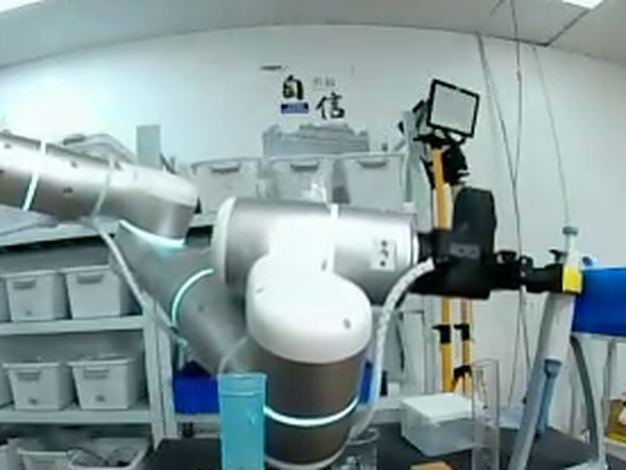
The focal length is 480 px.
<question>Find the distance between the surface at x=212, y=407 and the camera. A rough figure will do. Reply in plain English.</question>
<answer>From the lens, the surface at x=212, y=407 is about 182 cm away.</answer>
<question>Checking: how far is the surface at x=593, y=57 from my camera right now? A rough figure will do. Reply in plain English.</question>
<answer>The surface at x=593, y=57 is at a depth of 309 cm.</answer>
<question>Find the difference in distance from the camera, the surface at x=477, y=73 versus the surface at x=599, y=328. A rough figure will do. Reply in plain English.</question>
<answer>How much farther the surface at x=477, y=73 is than the surface at x=599, y=328 from the camera: 247 cm.</answer>
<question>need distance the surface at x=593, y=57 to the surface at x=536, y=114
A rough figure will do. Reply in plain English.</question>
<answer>The direct distance between the surface at x=593, y=57 and the surface at x=536, y=114 works out to 93 cm.</answer>
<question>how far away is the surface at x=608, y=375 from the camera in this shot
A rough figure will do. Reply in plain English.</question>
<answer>Along the camera's viewing axis, the surface at x=608, y=375 is 233 cm out.</answer>
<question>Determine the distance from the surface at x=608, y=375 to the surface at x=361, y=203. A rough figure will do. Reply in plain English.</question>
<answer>The 3D distance between the surface at x=608, y=375 and the surface at x=361, y=203 comes to 180 cm.</answer>
